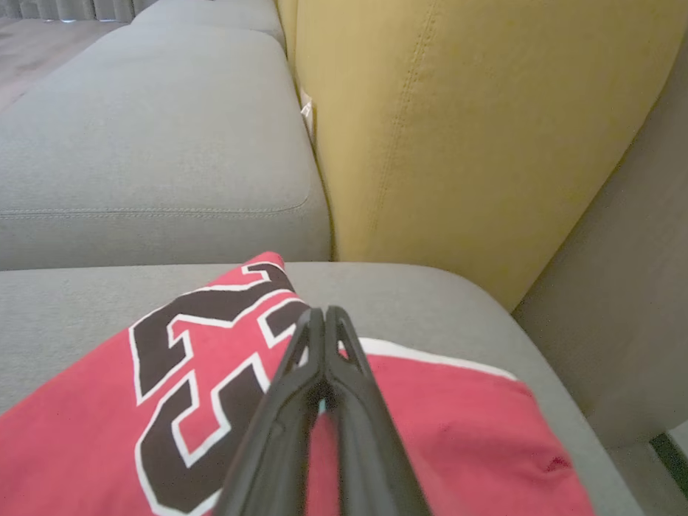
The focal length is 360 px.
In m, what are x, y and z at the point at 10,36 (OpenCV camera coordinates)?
(-2.206, -1.482, 2.282)

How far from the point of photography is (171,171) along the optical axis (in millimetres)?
481

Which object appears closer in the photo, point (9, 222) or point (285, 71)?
point (9, 222)

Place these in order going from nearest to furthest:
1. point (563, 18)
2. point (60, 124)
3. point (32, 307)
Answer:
point (32, 307) → point (563, 18) → point (60, 124)

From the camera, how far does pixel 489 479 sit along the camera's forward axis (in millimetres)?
183

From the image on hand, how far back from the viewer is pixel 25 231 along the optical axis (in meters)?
0.41

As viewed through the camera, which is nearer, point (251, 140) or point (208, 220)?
point (208, 220)

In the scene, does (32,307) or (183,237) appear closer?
(32,307)

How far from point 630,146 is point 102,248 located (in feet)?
2.09

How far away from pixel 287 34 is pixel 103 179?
1251 millimetres

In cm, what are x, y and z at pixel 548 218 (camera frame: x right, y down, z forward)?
(25.5, -4.8, 47.2)

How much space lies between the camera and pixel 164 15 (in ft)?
4.22

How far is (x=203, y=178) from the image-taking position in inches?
19.02

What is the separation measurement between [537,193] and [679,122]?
14.3 cm

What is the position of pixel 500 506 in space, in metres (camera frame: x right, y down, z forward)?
(0.078, 0.124, 0.173)

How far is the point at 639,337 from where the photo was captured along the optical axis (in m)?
0.45

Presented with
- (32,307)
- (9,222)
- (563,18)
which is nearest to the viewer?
(32,307)

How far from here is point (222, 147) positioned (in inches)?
21.61

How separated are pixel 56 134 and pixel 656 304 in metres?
0.80

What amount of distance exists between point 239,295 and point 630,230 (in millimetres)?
484

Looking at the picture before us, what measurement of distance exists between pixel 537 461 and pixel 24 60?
9.248 ft

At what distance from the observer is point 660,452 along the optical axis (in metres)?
0.65

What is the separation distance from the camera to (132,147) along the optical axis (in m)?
0.50
